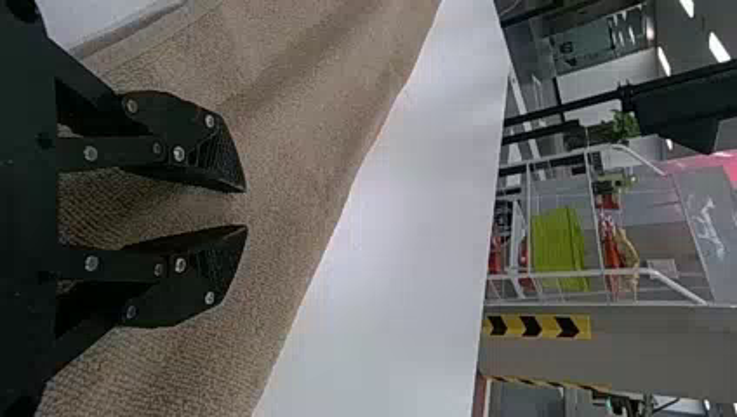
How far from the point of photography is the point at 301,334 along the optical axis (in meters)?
0.237

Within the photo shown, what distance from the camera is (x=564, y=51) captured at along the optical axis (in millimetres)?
8807

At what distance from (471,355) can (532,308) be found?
188.1cm

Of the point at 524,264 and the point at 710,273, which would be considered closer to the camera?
the point at 710,273

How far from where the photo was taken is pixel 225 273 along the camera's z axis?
16.5 cm

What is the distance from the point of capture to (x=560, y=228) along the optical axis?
165.1 cm

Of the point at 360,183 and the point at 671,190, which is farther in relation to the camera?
the point at 671,190

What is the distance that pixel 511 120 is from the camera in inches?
89.70

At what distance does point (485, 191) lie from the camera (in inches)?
25.05

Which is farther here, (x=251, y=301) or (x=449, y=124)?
(x=449, y=124)

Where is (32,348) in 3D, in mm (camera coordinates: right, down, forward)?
(-87, 36, 95)

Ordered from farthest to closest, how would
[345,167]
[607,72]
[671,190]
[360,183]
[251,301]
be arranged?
[607,72], [671,190], [360,183], [345,167], [251,301]

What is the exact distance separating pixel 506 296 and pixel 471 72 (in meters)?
1.743

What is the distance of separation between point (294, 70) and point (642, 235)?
2.582 metres

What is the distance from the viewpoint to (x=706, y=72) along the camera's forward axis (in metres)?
1.782

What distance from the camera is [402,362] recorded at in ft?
1.098

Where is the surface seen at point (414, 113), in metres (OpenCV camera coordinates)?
(0.047, -0.108, 0.436)

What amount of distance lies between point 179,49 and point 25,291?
0.136m

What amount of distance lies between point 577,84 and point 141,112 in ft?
35.614

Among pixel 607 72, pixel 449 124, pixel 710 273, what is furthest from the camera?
pixel 607 72

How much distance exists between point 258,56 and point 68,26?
96 mm

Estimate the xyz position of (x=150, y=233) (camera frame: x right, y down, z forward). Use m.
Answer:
(-0.096, 0.011, 0.161)

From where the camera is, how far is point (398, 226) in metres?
0.365
